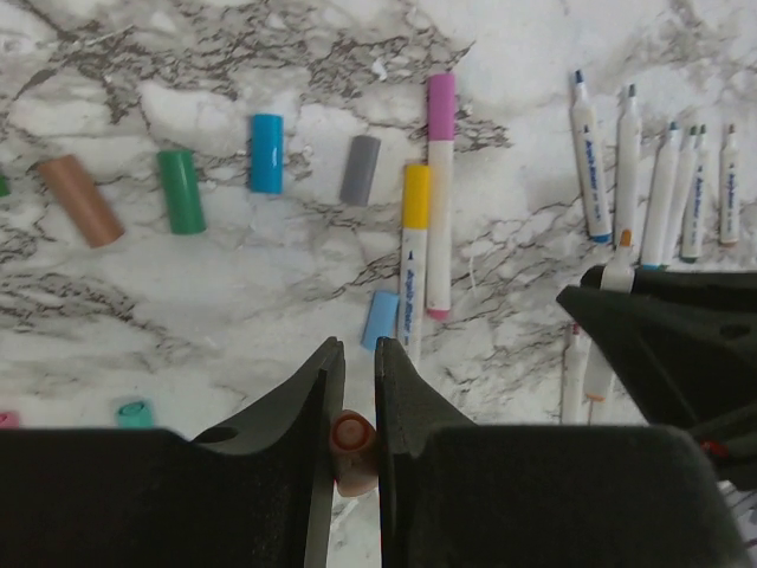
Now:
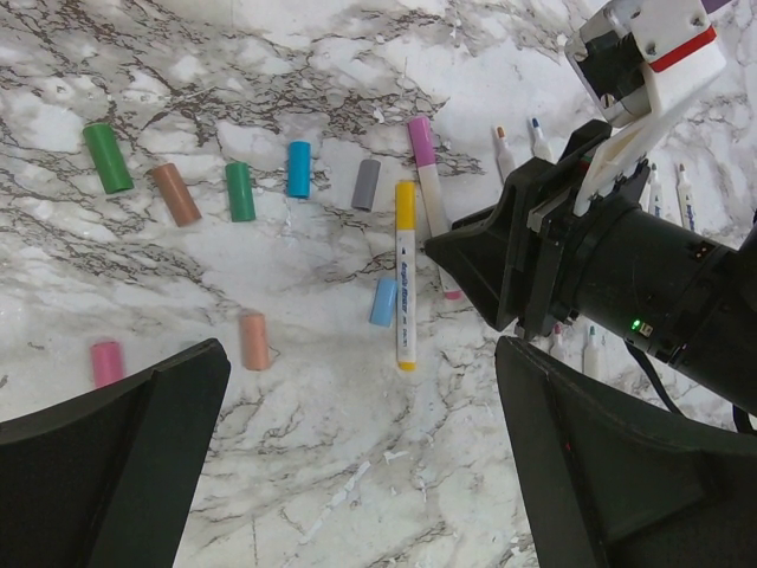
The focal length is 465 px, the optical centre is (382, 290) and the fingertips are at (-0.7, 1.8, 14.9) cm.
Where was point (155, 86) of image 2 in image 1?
[28, 25]
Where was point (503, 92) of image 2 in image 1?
[542, 34]
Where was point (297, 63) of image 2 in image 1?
out of view
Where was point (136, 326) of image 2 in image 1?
[40, 386]
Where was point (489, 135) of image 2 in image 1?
[520, 94]
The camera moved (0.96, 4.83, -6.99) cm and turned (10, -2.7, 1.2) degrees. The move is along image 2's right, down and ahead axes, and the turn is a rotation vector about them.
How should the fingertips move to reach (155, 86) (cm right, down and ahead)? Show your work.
Same point in image 1: (28, 25)
Lens distortion: small
With the camera's turn undone = (28, 25) rotated by (-10, 2.7, -1.2) degrees = (82, 136)
Parallax in x = 82 - 155 = -73 px
Pixels from centre = 82 - 382 = -300 px
Depth = (focal length × move right - pixels from centre × move ahead) / parallax = (465 × 0.96 - (-300) × (-6.99)) / (-73) = (446.4 - 2097) / (-73) = -1650.6 / (-73) = 22.6 cm
Right of the camera ≈ -11.2 cm
Down from the camera ≈ -10.0 cm
Offset = (right, down, depth) - fingertips = (-11.2, -10.0, 22.6) - (-0.7, 1.8, 14.9) = (-10.5, -11.8, 7.7) cm
Between the fingers? no
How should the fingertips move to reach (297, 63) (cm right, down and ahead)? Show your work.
Same point in image 1: out of view, so can't triangulate
Estimated depth ≈ 26.3 cm
Right of the camera = (x - centre x) × depth / focal length = (297 - 382) × 26.3 / 465 = -4.8 cm
Down from the camera = (y - centre y) × depth / focal length = (63 - 290) × 26.3 / 465 = -12.8 cm
Offset = (right, down, depth) - fingertips = (-4.8, -12.8, 26.3) - (-0.7, 1.8, 14.9) = (-4.1, -14.6, 11.4) cm
Between the fingers? no
